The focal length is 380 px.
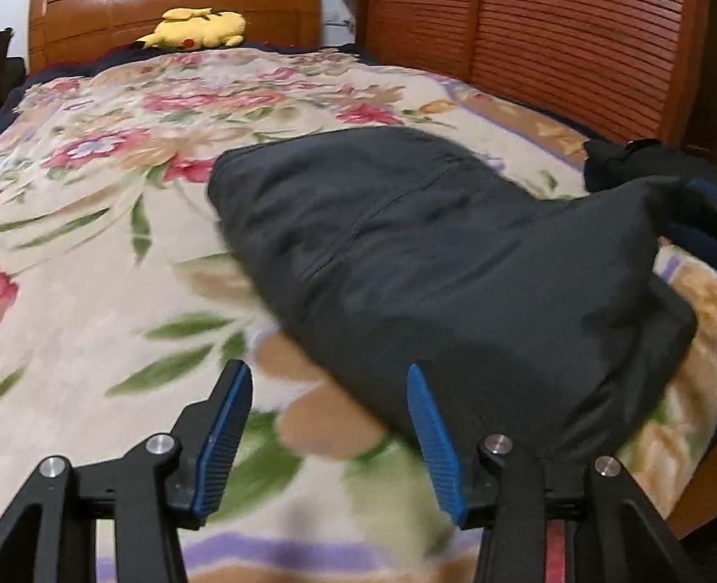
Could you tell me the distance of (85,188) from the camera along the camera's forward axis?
1.338 feet

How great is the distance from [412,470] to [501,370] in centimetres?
7.0

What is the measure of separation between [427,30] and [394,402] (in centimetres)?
142.0

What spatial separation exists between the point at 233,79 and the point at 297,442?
1.19 meters

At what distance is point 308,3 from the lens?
5.076 ft

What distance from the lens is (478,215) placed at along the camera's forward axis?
0.24 meters

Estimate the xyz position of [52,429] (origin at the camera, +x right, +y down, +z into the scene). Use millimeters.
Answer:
(-189, 91, 172)

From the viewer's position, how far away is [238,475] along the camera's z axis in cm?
17.4

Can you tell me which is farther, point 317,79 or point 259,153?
point 317,79

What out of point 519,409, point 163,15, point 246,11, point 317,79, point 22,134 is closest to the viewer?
point 519,409

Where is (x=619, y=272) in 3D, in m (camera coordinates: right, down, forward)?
(0.134, -0.008, 0.163)

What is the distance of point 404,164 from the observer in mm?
274

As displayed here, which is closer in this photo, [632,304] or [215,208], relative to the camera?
[632,304]

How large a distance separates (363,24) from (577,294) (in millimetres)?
1790

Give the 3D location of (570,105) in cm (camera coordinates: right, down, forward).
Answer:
(56.2, -47.2, 80.3)

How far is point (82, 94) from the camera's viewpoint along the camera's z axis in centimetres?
89.8

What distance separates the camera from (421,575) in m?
0.14

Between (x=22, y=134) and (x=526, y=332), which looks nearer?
(x=526, y=332)

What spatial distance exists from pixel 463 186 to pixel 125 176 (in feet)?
1.46

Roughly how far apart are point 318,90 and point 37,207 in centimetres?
74.9

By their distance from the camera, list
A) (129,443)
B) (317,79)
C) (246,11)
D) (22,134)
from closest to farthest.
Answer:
(129,443) < (22,134) < (317,79) < (246,11)

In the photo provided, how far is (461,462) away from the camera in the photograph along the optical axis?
0.250 ft

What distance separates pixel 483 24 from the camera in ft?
3.05
